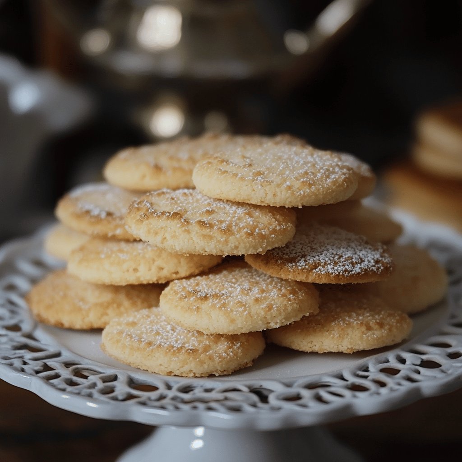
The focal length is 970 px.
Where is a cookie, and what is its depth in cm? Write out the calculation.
Location: (207, 224)
Opposite edges: (127, 217), (294, 231)
Apparent size = √((294 - 127)² + (231 - 217)²) = 168 px
True size ≈ 6.4 cm
Distance = focal length · true size / apparent size = 970 · 6.4 / 168 = 37.0 cm
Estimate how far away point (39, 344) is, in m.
0.388
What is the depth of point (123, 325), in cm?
37.9
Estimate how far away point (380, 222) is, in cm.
43.7
